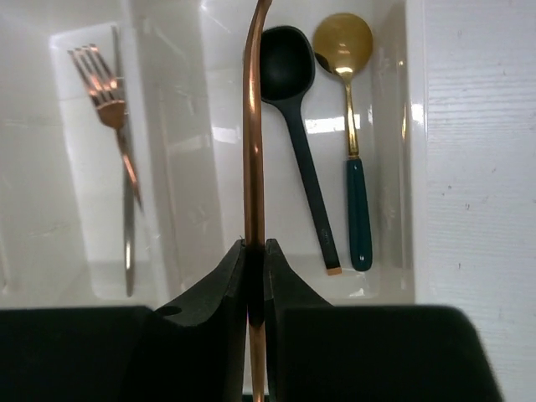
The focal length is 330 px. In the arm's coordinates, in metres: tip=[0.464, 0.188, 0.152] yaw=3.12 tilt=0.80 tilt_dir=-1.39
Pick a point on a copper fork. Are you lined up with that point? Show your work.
Copper fork: at (105, 100)
Where the gripper would land, going straight down: (293, 215)
Gap right in the picture ≈ -0.148 m
Gap up in the picture ≈ 0.093 m
Picture right, in the arm's axes = (cos(yaw), sin(yaw)) = (cos(3.12), sin(3.12)) = (-1.000, 0.022)
Picture up, in the arm's axes = (-sin(yaw), cos(yaw)) = (-0.022, -1.000)
Move = gap right × picture right + gap up × picture up = -0.148 × (-1.000, 0.022) + 0.093 × (-0.022, -1.000) = (0.146, -0.096) m
New position = tip + move = (0.464, 0.188) + (0.146, -0.096) = (0.610, 0.092) m
Length of the move = √(0.146² + (-0.096)²) = 0.175 m
Lined up (within 0.02 m)? 0.175 ≥ 0.02, so no
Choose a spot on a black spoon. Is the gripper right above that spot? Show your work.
Black spoon: at (289, 68)
Where the gripper would land, going straight down: (293, 215)
Gap right in the picture ≈ 0.004 m
Gap up in the picture ≈ 0.101 m
Picture right, in the arm's axes = (cos(yaw), sin(yaw)) = (cos(3.12), sin(3.12)) = (-1.000, 0.022)
Picture up, in the arm's axes = (-sin(yaw), cos(yaw)) = (-0.022, -1.000)
Move = gap right × picture right + gap up × picture up = 0.004 × (-1.000, 0.022) + 0.101 × (-0.022, -1.000) = (-0.006, -0.101) m
New position = tip + move = (0.464, 0.188) + (-0.006, -0.101) = (0.458, 0.087) m
Length of the move = √((-0.006)² + (-0.101)²) = 0.101 m
Lined up (within 0.02 m)? 0.101 ≥ 0.02, so no
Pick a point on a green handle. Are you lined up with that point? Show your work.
Green handle: at (358, 218)
Where the gripper would land, going straight down: (293, 215)
Gap right in the picture ≈ 0.049 m
Gap up in the picture ≈ 0.000 m
Picture right, in the arm's axes = (cos(yaw), sin(yaw)) = (cos(3.12), sin(3.12)) = (-1.000, 0.022)
Picture up, in the arm's axes = (-sin(yaw), cos(yaw)) = (-0.022, -1.000)
Move = gap right × picture right + gap up × picture up = 0.049 × (-1.000, 0.022) + 0.000 × (-0.022, -1.000) = (-0.049, 0.001) m
New position = tip + move = (0.464, 0.188) + (-0.049, 0.001) = (0.415, 0.189) m
Length of the move = √((-0.049)² + 0.001²) = 0.049 m
Lined up (within 0.02 m)? 0.049 ≥ 0.02, so no
